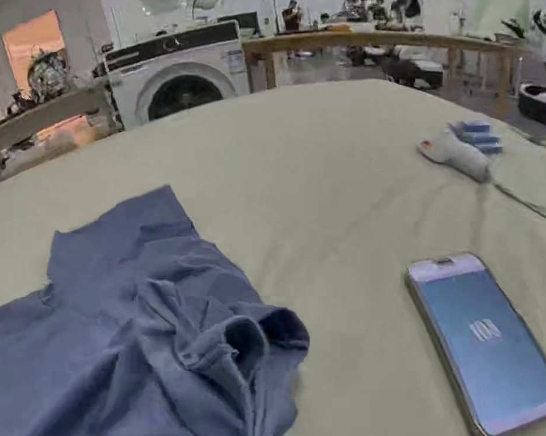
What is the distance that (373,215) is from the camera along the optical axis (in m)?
0.343

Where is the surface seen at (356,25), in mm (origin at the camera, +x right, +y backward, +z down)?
(458, -1667, -1093)

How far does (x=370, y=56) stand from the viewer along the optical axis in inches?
223.56

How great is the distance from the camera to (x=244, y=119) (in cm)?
75.7

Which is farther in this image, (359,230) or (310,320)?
(359,230)

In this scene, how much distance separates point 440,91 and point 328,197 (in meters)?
4.324

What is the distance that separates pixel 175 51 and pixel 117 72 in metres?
0.267

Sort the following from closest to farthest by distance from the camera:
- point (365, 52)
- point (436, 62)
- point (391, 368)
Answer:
1. point (391, 368)
2. point (436, 62)
3. point (365, 52)

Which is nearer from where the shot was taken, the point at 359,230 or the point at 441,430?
the point at 441,430

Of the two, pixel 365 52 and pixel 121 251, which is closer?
pixel 121 251

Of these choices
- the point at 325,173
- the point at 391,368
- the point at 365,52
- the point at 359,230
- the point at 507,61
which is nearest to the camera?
the point at 391,368

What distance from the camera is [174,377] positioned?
0.139 m

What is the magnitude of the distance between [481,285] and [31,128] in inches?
73.50

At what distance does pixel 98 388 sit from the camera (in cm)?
14.1

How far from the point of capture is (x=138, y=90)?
1360mm

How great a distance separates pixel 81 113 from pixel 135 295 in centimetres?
164.7

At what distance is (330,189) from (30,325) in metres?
0.364

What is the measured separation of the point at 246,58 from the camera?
145.7cm

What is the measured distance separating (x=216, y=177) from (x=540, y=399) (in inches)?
18.01

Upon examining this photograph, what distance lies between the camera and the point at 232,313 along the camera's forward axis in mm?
177

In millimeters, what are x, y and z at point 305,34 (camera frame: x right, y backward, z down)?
(155, -1449, -876)

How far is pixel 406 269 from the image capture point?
0.880 feet

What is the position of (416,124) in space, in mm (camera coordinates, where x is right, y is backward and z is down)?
(273, -605, -191)
